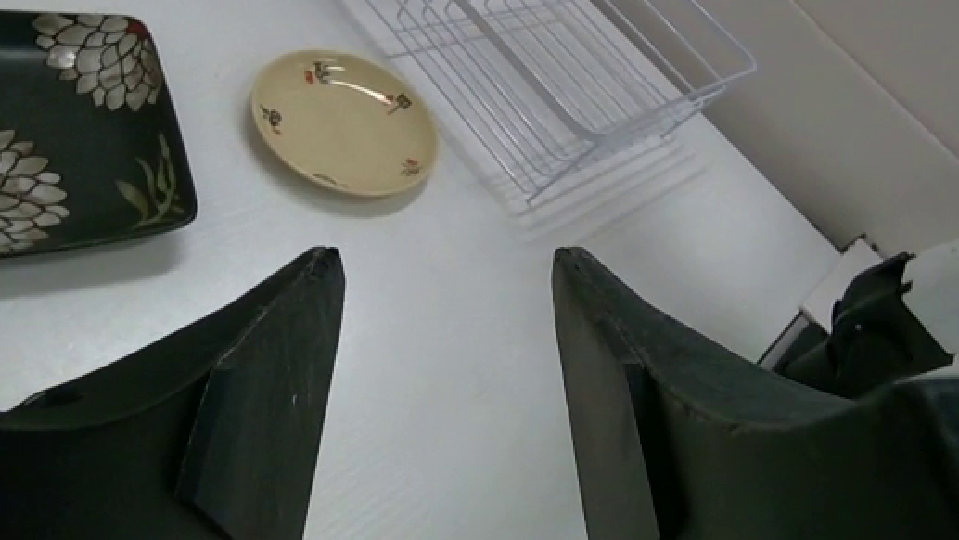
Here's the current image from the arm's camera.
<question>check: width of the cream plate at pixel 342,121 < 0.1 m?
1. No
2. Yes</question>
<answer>1. No</answer>
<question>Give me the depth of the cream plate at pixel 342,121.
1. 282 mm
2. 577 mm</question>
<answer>2. 577 mm</answer>
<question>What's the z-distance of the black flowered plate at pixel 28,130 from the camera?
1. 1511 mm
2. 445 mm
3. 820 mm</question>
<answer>2. 445 mm</answer>
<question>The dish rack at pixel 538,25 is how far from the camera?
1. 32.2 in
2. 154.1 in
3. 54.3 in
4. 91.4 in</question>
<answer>1. 32.2 in</answer>
